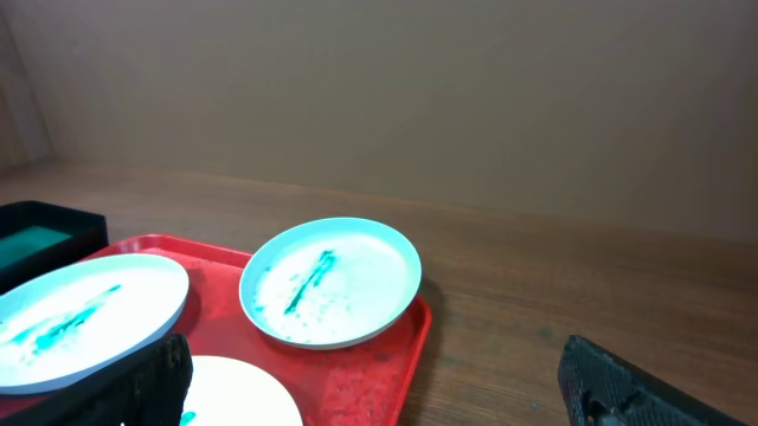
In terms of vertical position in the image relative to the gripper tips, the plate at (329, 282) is further up.
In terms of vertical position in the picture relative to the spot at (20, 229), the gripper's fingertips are further down.
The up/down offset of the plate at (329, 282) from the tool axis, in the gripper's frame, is 0.16 m down.
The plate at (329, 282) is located 0.31 m from the end effector's fingertips.
